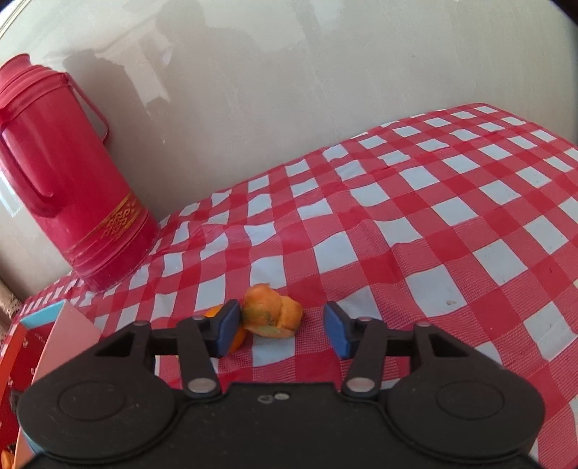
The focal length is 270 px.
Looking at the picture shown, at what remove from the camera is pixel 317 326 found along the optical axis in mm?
158

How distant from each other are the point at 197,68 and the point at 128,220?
0.730ft

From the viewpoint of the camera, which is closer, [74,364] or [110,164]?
[74,364]

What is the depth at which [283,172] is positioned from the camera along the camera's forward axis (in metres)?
0.34

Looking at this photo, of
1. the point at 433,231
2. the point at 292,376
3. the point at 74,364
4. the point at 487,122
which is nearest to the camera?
the point at 74,364

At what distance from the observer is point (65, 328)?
18.5 centimetres

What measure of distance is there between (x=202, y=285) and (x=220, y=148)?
223 mm

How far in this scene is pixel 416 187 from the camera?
0.22 meters

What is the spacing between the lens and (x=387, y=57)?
30.2 cm

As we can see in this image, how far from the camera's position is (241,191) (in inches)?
13.60

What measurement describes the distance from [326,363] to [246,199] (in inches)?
9.10

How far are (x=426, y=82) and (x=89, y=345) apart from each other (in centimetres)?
56.8

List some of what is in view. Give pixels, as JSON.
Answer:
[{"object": "small orange", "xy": [237, 337]}]

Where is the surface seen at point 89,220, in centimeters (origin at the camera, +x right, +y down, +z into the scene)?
(-23.1, -2.9, 25.7)

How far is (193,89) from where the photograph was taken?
1.018ft

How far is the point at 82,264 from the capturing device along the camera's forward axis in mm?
273

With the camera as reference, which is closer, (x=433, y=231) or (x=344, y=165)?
(x=433, y=231)

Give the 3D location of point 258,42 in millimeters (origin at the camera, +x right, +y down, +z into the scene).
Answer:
(-34, -269, 282)
